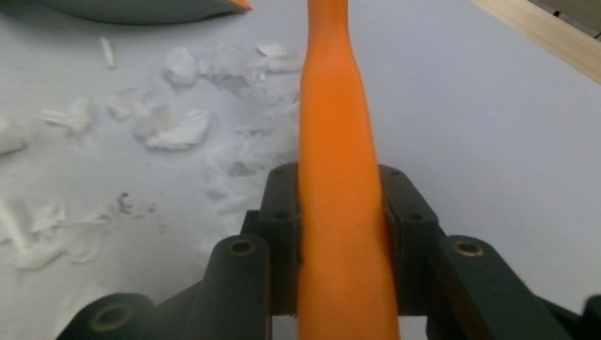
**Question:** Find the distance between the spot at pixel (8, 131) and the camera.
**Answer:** 6.6 in.

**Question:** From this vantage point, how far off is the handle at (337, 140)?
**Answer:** 3.4 in.

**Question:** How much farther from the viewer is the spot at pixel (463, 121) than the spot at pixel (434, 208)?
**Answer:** 1.5 in.

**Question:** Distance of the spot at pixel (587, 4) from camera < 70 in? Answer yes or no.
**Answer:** Yes.

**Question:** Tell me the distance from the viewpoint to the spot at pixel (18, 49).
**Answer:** 8.7 in.

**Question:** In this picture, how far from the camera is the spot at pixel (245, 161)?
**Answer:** 7.1 in.

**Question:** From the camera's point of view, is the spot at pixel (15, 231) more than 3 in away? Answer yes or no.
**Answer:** Yes.

